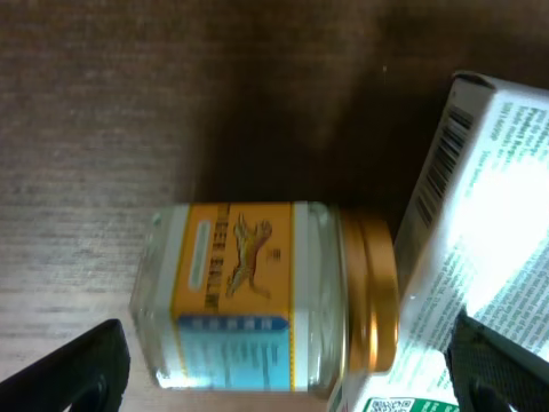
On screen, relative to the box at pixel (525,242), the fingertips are lower.
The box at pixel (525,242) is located 2.3 inches from the end effector's fingertips.
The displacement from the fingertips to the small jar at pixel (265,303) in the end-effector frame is 0.2 inches left, 1.0 inches up and 0.6 inches back.
